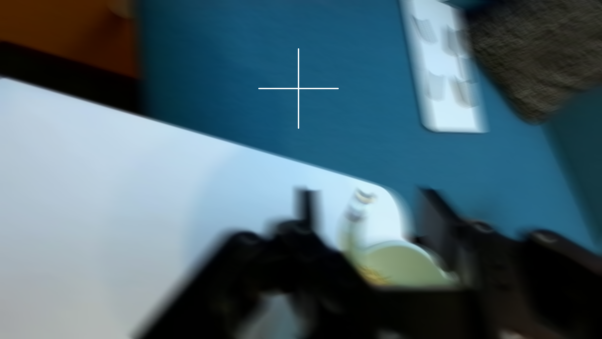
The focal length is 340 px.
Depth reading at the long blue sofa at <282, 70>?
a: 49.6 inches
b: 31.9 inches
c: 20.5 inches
c: 20.5 inches
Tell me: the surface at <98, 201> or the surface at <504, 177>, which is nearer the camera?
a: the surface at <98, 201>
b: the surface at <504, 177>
a: the surface at <98, 201>
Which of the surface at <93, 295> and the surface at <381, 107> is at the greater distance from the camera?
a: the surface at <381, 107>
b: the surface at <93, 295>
a: the surface at <381, 107>
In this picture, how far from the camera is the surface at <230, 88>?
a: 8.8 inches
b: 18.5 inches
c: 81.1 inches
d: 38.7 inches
b: 18.5 inches
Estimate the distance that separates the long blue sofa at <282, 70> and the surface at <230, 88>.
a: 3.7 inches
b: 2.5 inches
a: 3.7 inches
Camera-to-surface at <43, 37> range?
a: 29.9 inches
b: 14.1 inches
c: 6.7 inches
a: 29.9 inches
